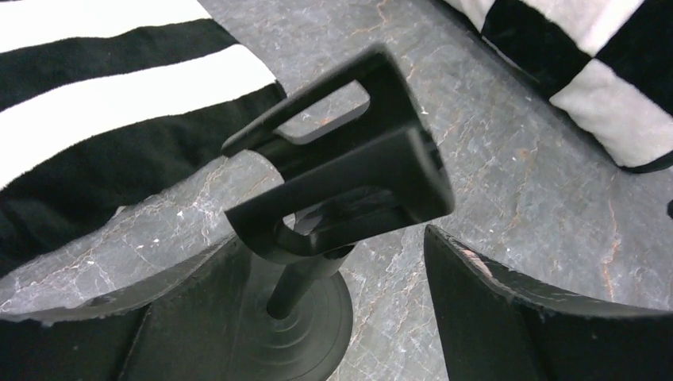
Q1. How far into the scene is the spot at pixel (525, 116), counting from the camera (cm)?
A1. 47.7 cm.

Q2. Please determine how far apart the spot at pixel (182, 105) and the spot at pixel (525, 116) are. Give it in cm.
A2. 43.7 cm.

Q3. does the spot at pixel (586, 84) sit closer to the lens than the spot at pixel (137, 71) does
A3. No.

